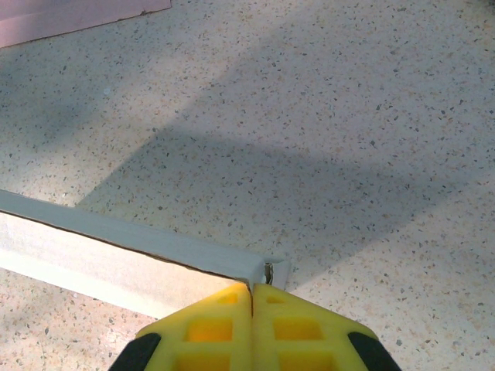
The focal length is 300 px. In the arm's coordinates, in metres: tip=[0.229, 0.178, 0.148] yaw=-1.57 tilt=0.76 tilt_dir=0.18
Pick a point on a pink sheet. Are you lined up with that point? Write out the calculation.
Pink sheet: pixel (26, 19)
Where the gripper would land if it went straight down: (285, 287)
Offset right in the image ~ -0.272 m
Offset up in the image ~ 0.285 m
Image right, in the arm's axes = (cos(yaw), sin(yaw)) = (cos(-1.57), sin(-1.57)) = (0.001, -1.000)
Image up, in the arm's axes = (-sin(yaw), cos(yaw)) = (1.000, 0.001)
Move = offset right * image right + offset up * image up = -0.272 * (0.001, -1.000) + 0.285 * (1.000, 0.001) = (0.285, 0.272) m
New position = tip + move = (0.229, 0.178) + (0.285, 0.272) = (0.514, 0.450) m
Distance to move = sqrt(0.285**2 + 0.272**2) = 0.394 m
Lined up (within 0.02 m)? 0.394 >= 0.02, so no
